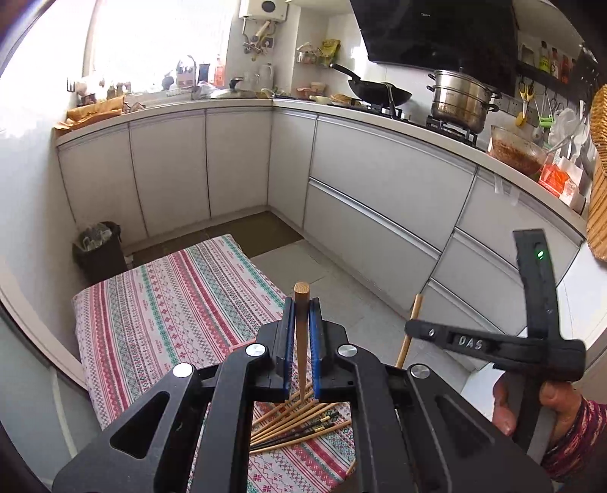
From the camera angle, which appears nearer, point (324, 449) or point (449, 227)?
point (324, 449)

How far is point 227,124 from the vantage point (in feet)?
3.526

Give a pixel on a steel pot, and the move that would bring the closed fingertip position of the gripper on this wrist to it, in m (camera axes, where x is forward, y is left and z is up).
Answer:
(460, 100), offset (0.481, -0.602, 0.605)

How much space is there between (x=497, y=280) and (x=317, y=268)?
0.862 metres

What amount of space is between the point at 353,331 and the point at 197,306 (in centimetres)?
63.9

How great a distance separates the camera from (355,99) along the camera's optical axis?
1016 millimetres

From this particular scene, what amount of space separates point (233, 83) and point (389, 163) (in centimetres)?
104.5

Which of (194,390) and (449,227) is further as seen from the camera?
(449,227)

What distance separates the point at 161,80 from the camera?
1071 millimetres

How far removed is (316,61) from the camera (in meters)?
1.267

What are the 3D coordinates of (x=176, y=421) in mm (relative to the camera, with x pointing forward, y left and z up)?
(45, 36, -49)

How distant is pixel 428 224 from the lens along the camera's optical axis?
73.1 cm

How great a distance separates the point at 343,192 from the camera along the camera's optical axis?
1.002 m

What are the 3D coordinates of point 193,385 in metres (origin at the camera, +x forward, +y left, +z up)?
(0.062, 0.037, -0.046)

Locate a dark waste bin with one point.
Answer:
(98, 251)

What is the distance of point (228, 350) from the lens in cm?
47.5

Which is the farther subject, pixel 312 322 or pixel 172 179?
pixel 172 179

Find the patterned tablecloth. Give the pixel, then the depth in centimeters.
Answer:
[163,315], 51.0 centimeters

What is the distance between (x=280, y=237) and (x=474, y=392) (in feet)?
4.219

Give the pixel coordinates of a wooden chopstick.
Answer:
(301, 333)

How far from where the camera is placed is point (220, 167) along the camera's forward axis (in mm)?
1197
